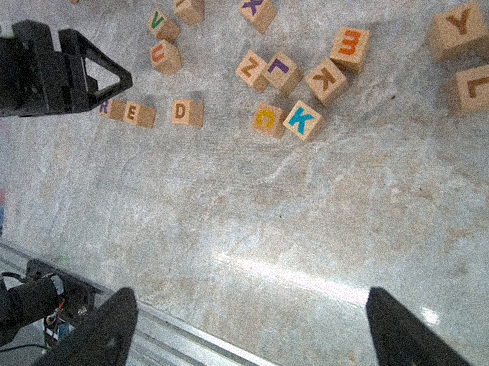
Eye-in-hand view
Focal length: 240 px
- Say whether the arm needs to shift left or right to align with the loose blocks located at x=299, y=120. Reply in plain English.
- From what I can see, right.
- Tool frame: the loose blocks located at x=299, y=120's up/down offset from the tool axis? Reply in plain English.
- 1.2 cm up relative to the gripper axis.
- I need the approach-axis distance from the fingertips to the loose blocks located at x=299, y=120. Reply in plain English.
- Looks like 18.1 cm.
